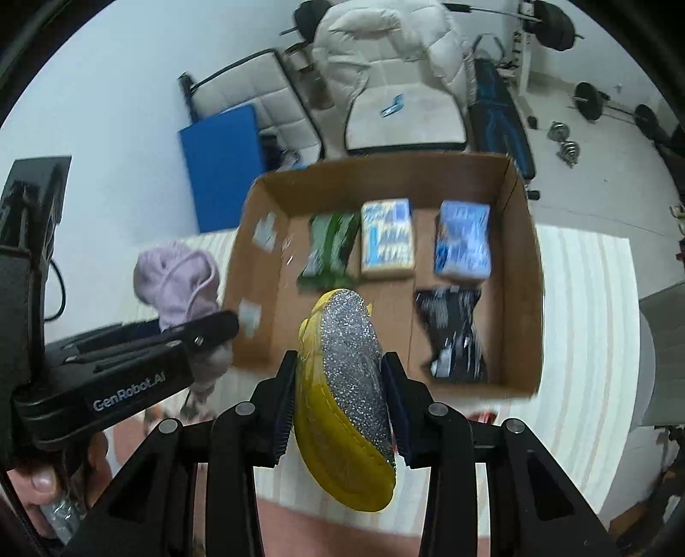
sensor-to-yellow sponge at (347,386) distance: 0.092 m
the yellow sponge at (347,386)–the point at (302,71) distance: 1.769 m
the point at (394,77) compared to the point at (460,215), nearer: the point at (460,215)
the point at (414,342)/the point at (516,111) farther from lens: the point at (516,111)
